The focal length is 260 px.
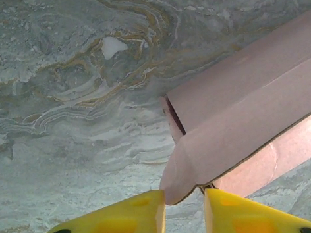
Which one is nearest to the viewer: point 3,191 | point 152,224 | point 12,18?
point 152,224

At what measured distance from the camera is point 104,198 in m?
0.253

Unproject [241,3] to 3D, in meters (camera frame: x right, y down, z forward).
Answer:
(0.077, -0.101, 0.221)

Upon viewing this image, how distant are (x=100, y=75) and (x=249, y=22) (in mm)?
142

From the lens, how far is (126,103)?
237 millimetres

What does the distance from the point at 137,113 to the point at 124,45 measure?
0.061 m

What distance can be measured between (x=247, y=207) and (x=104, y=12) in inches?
7.93

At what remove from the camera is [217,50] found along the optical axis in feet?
0.750

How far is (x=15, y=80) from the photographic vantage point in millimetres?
232

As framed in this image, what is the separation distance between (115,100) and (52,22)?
85mm

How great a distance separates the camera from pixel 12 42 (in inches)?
8.92

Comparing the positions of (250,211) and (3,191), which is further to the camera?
(3,191)

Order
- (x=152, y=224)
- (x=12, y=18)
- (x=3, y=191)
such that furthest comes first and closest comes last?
(x=3, y=191), (x=12, y=18), (x=152, y=224)

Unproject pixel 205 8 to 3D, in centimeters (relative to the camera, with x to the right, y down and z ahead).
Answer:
(4.4, -9.6, 22.1)

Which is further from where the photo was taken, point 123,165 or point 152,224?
point 123,165

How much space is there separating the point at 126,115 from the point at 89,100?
3.4 cm

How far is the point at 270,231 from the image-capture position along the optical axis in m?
0.065

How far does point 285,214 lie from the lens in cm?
6.8

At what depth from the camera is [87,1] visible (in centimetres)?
22.0

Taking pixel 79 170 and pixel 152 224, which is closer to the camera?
pixel 152 224

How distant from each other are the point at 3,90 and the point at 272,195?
27.1 centimetres

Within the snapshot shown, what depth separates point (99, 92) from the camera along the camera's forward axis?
0.770 feet

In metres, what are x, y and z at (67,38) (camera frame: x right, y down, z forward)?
(-0.075, -0.067, 0.226)
